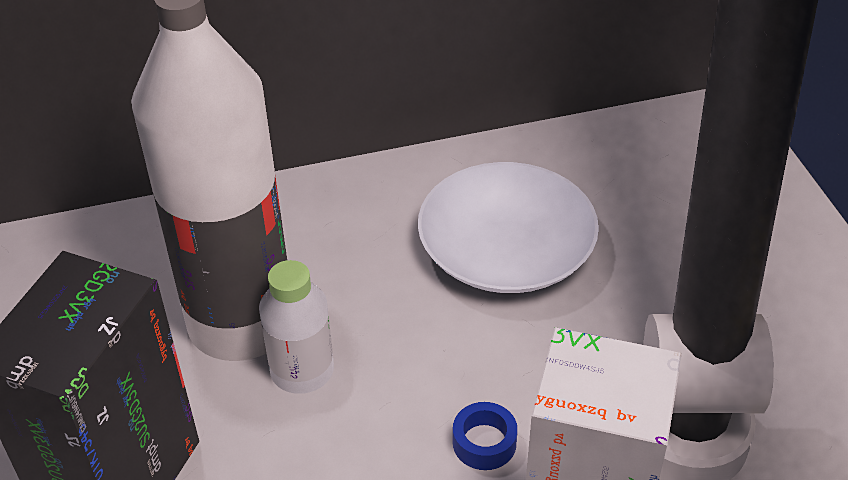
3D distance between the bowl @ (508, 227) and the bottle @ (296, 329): 250 mm
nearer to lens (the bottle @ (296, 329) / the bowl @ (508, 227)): the bottle
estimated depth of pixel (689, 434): 819 mm
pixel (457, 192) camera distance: 1024 mm
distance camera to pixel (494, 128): 1114 mm
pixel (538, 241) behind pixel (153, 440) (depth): 208 mm
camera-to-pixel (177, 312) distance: 960 mm
